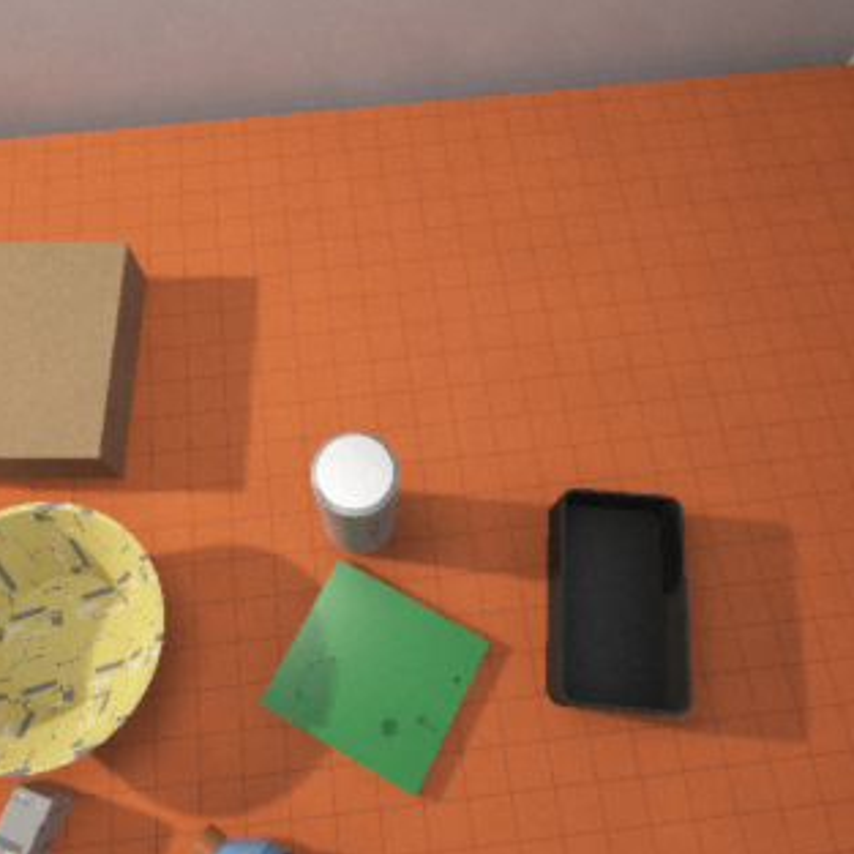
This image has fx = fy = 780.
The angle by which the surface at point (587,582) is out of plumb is 90 degrees.
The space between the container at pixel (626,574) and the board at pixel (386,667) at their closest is 1.6 inches.
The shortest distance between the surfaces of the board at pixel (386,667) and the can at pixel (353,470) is 0.3 inches.
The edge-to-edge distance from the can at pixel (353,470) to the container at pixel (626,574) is 4.5 inches.
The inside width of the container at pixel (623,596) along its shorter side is 3.2 inches.
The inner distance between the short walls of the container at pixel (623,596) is 5.5 inches.
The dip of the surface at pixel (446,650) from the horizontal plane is 0 degrees.
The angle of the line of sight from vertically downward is 20 degrees.
